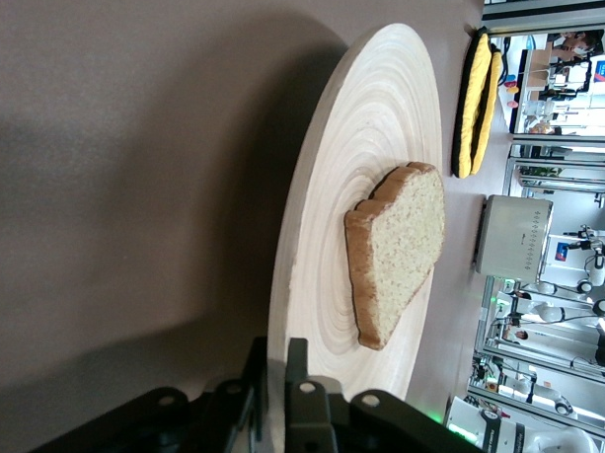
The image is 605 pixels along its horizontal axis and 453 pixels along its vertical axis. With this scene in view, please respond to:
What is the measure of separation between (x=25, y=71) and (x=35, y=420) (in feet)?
0.35

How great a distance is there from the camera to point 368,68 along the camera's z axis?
207mm

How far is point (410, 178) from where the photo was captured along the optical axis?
286 mm

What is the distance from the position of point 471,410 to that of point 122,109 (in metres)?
1.32

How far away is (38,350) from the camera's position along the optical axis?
0.12m

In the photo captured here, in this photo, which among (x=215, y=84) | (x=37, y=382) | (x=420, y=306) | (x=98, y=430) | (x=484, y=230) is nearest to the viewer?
(x=98, y=430)

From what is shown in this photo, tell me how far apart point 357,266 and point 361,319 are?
4.6 centimetres

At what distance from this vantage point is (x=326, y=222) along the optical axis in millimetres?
224

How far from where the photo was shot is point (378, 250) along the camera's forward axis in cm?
25.9

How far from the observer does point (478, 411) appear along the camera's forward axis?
114.8 centimetres

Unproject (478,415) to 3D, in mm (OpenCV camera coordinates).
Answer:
(529, 571, 1134)

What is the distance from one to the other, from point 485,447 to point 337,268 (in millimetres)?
1118

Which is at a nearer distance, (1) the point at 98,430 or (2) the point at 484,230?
(1) the point at 98,430

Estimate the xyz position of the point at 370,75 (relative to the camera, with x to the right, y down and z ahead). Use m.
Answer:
(0.038, -0.085, 0.214)

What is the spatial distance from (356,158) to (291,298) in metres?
0.13

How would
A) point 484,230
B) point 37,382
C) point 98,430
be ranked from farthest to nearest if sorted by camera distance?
point 484,230 > point 37,382 > point 98,430

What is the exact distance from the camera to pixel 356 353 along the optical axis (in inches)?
11.26

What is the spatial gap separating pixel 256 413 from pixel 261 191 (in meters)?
0.11

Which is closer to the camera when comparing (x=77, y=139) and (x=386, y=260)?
(x=77, y=139)

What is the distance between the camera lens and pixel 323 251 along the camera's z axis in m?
0.23

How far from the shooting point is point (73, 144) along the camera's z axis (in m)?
0.12

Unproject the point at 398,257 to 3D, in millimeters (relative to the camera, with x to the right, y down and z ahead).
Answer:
(72, 23, 288)

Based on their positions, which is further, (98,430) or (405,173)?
(405,173)
